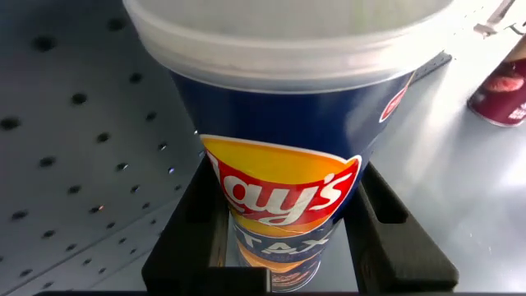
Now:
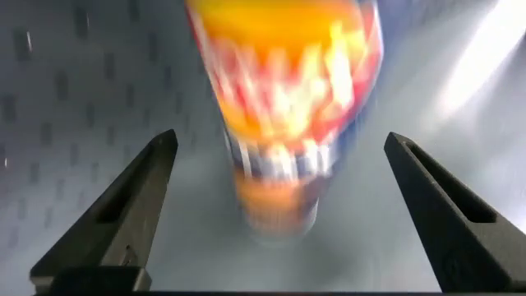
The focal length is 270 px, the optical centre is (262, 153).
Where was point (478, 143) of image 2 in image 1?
[447, 204]
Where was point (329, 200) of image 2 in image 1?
[323, 270]
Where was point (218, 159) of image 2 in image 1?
hidden
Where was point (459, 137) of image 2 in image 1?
[430, 199]
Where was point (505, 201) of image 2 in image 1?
[479, 259]
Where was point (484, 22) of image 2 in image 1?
[433, 93]
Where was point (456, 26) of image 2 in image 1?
[412, 97]
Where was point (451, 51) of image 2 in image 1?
[411, 119]
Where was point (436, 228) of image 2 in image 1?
on the gripper
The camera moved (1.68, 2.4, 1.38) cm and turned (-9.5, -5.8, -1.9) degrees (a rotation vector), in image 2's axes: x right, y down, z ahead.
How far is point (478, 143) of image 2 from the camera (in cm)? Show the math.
Same point in image 1: (447, 204)
Lens distortion: small
Corrected for the turn = (447, 204) rotated by (9.5, 5.8, 1.9) degrees = (485, 168)
Disparity in y = 168 − 143 = 25 px
Pixels from centre = 168 − 153 = 15 px
Depth = (focal length × move down − pixels from centre × move ahead) ÷ disparity = (270 × 2.4 − 15 × 1.38) ÷ 25 = (648 − 20.7) ÷ 25 = 627.3 ÷ 25 = 25.1 cm
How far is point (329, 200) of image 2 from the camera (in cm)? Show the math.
Same point in image 1: (323, 270)
Lens distortion: small
Corrected for the turn = (323, 270) rotated by (9.5, 5.8, 1.9) degrees = (345, 225)
Disparity in y = 225 − 200 = 25 px
Pixels from centre = 225 − 153 = 72 px
Depth = (focal length × move down − pixels from centre × move ahead) ÷ disparity = (270 × 2.4 − 72 × 1.38) ÷ 25 = (648 − 99.36) ÷ 25 = 548.64 ÷ 25 = 21.9 cm
